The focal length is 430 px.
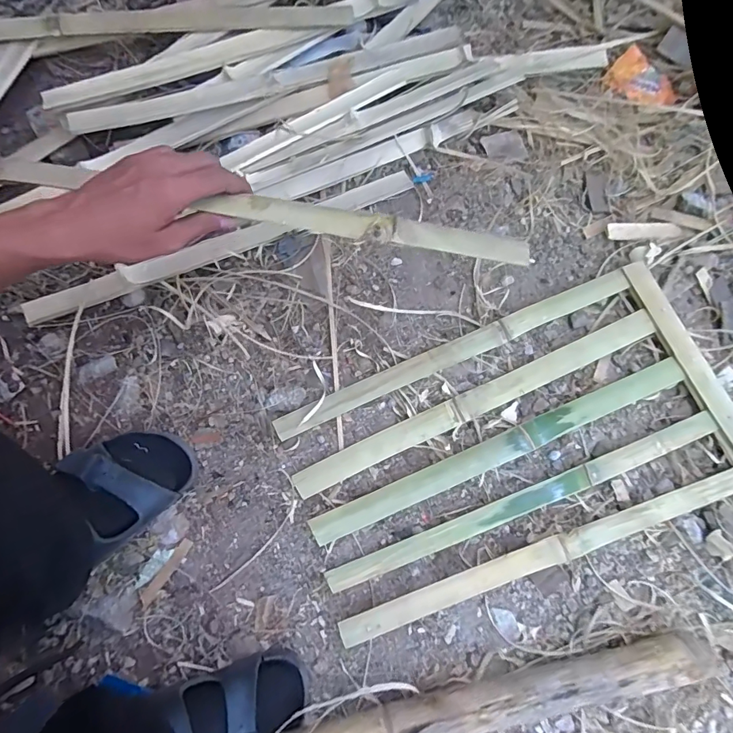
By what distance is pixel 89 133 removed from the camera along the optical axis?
1.721 feet

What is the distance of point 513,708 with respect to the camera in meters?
0.408

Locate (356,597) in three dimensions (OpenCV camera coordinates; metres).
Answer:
(-0.010, 0.254, 0.475)

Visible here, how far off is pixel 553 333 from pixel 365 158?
328mm

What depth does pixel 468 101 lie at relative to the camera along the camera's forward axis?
0.538 m

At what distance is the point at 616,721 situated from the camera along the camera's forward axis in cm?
44.3

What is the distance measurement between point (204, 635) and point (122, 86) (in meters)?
0.642

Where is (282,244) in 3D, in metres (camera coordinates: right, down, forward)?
(-0.105, -0.153, 0.539)

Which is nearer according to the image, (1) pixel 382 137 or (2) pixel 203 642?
(2) pixel 203 642

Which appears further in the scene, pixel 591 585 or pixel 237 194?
pixel 591 585

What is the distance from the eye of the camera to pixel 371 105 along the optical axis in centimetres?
54.9

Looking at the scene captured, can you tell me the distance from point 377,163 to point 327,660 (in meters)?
0.592

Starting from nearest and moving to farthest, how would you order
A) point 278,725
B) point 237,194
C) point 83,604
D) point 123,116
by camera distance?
point 237,194 → point 278,725 → point 83,604 → point 123,116

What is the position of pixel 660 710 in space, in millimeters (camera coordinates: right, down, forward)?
(304, 357, 448)

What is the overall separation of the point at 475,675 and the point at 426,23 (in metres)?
0.819

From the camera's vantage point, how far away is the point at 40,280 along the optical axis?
52.8 cm

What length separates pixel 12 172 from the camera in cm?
37.3

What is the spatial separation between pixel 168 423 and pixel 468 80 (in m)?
0.559

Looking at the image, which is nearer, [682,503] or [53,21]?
[682,503]

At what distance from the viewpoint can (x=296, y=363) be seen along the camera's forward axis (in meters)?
0.530

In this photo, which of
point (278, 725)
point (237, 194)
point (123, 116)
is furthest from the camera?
point (123, 116)

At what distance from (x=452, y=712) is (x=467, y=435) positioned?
269 millimetres

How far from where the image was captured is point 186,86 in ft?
1.785
